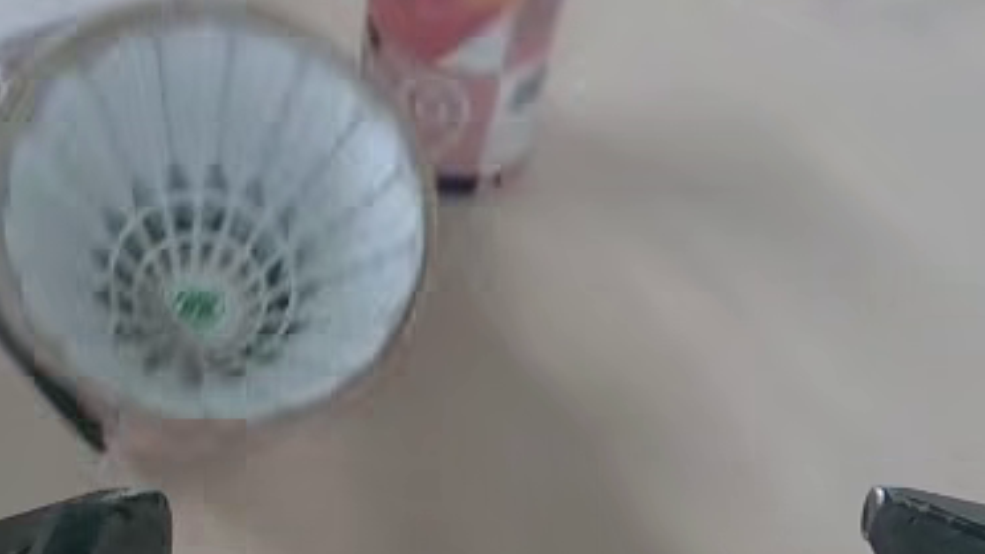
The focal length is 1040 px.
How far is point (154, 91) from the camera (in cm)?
16.5
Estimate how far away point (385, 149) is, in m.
0.171
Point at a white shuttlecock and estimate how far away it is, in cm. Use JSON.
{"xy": [207, 205], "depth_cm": 17.7}
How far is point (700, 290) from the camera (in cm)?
35.6
